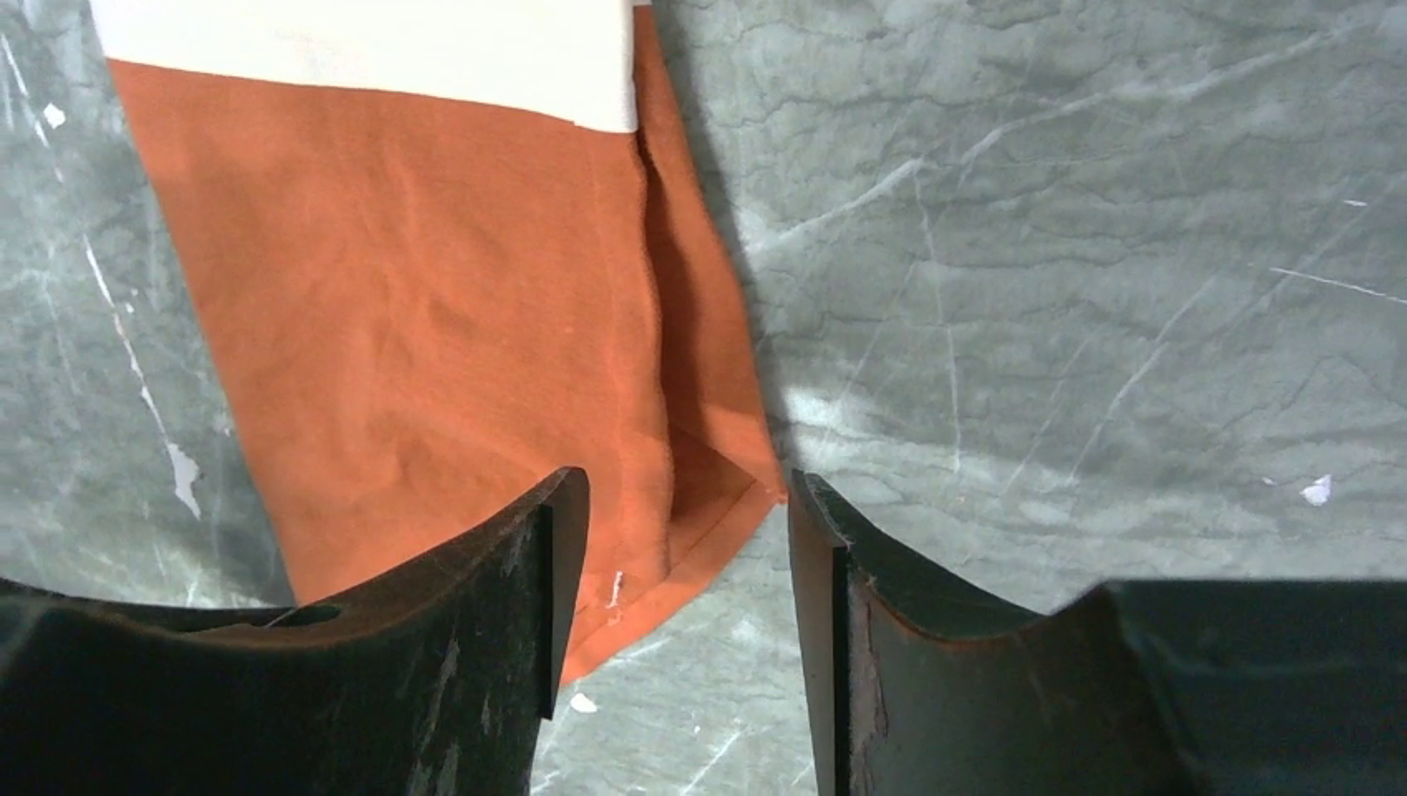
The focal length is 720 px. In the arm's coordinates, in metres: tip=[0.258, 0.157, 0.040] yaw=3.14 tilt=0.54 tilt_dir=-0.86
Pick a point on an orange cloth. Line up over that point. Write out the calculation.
Orange cloth: pixel (467, 294)
Where the gripper would land: (729, 431)
Error right in the picture ≈ -0.070 m
Error up in the picture ≈ 0.025 m
Picture right, in the arm's axes = (cos(yaw), sin(yaw)) = (cos(3.14), sin(3.14)) = (-1.000, 0.002)
Picture up, in the arm's axes = (-sin(yaw), cos(yaw)) = (-0.002, -1.000)
Move = error right × picture right + error up × picture up = -0.070 × (-1.000, 0.002) + 0.025 × (-0.002, -1.000) = (0.070, -0.025) m
Target = tip + move = (0.258, 0.157) + (0.070, -0.025) = (0.328, 0.132) m
Distance to move = √(0.070² + (-0.025)²) = 0.074 m
Lined up before moving (within 0.02 m)? 0.074 ≥ 0.02, so no
